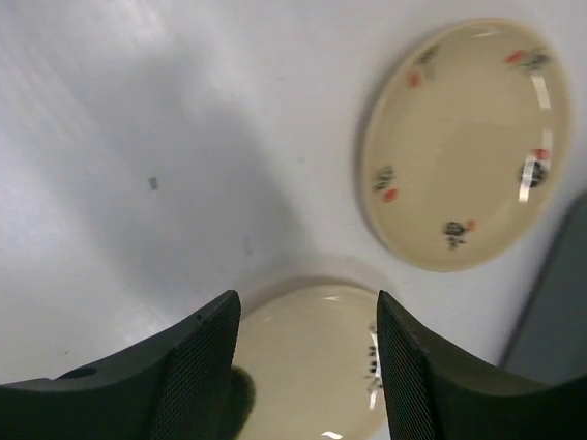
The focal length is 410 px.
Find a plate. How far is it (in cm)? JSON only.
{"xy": [468, 135], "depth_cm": 25.5}
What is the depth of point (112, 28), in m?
0.180
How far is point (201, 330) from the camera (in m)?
0.102
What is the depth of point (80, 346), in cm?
22.6
